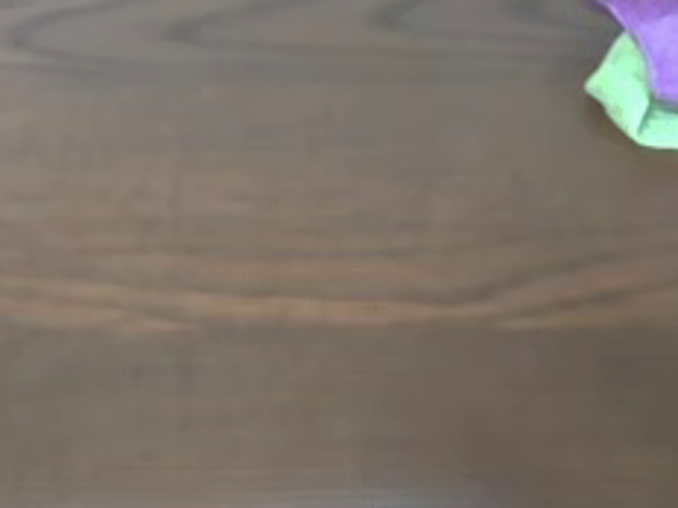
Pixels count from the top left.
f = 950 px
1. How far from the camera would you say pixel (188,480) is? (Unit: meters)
About 0.410 meters.
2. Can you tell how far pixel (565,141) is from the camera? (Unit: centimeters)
About 54.6 centimeters from the camera.
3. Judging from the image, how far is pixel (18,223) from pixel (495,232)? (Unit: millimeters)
My estimate is 255 millimeters.
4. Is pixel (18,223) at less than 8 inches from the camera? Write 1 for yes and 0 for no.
0
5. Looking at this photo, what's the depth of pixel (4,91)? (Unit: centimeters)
I'd estimate 59.7 centimeters.
